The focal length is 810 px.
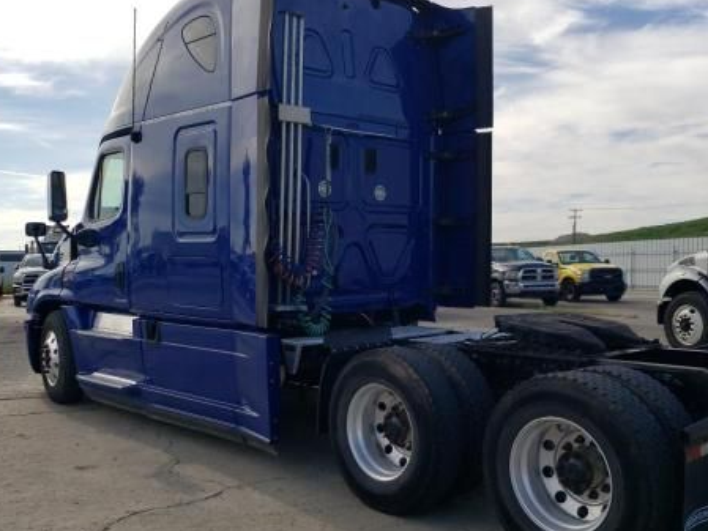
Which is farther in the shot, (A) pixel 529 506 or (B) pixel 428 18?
(B) pixel 428 18

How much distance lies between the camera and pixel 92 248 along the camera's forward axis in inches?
311

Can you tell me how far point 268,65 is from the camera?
18.9ft

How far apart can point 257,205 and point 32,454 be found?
9.14 ft

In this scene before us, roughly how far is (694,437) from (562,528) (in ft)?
2.75

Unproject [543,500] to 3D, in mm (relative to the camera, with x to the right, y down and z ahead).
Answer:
(970, 1205, 4097)

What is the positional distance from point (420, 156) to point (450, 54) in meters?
0.91

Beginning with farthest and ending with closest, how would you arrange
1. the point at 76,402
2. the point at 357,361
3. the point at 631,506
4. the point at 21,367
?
the point at 21,367 → the point at 76,402 → the point at 357,361 → the point at 631,506

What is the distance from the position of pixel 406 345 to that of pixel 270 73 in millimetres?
2184

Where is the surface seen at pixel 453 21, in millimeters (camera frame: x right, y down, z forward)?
(837, -2052, 6864)

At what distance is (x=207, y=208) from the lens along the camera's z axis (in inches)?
248

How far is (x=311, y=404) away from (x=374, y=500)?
109 inches

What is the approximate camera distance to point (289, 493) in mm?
5362

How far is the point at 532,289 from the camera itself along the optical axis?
80.1 ft

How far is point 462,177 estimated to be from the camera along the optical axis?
6904 millimetres

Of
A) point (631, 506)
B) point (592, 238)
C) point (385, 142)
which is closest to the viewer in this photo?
point (631, 506)

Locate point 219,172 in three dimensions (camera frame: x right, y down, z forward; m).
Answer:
(-0.99, -0.69, 6.15)

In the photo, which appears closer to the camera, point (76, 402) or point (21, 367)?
point (76, 402)

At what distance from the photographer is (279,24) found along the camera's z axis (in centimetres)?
602

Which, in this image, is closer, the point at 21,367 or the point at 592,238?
the point at 21,367

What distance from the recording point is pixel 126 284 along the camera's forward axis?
287 inches

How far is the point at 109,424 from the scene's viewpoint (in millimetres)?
7616

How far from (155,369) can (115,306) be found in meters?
0.92
